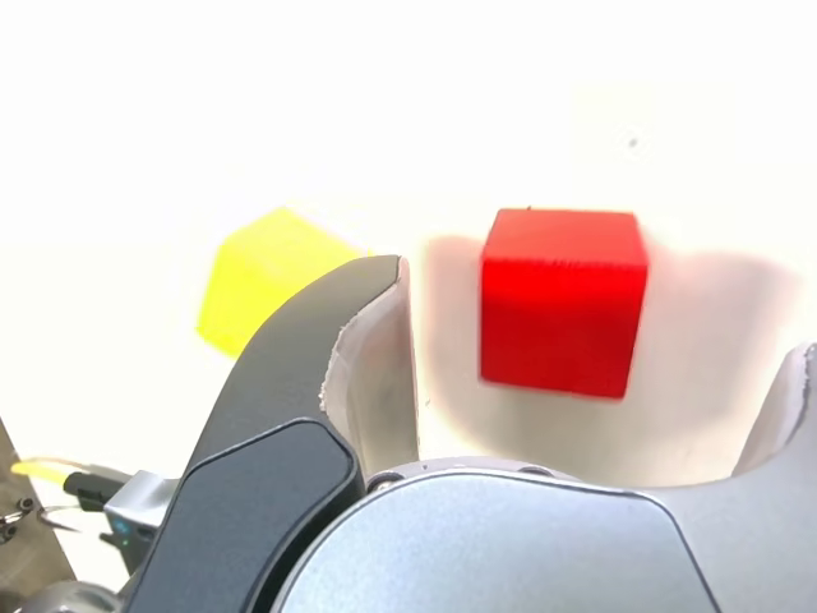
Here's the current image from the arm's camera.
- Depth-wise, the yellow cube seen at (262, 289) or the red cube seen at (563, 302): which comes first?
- The red cube.
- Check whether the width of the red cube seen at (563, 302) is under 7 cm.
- Yes.
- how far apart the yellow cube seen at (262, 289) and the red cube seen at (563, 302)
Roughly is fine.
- 9 cm.
